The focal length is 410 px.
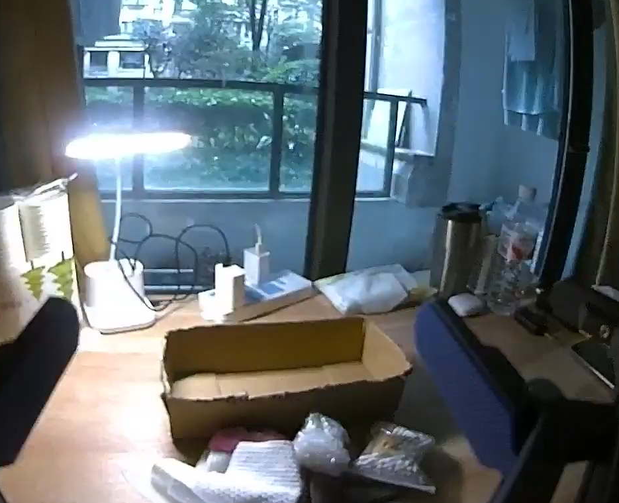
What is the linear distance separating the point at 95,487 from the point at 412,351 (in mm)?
449

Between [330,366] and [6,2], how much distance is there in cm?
64.4

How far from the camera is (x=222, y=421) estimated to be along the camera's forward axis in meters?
0.369

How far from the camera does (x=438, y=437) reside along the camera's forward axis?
0.411m

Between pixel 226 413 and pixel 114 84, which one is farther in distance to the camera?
pixel 114 84

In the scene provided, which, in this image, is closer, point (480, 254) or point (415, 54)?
point (480, 254)

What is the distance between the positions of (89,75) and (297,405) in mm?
622

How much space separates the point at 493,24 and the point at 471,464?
109.1 cm

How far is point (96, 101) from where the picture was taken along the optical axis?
608mm

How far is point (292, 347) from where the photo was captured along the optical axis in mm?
506

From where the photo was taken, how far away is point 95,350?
47.6 centimetres

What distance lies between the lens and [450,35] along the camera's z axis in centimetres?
91.2

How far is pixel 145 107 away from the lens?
65.2 cm

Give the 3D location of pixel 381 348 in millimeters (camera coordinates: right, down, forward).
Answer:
(92, 121, 493)

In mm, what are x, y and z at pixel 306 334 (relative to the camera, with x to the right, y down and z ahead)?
(-2, 105, 508)

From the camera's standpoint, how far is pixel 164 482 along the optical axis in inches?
10.73

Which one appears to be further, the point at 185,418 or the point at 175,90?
the point at 175,90
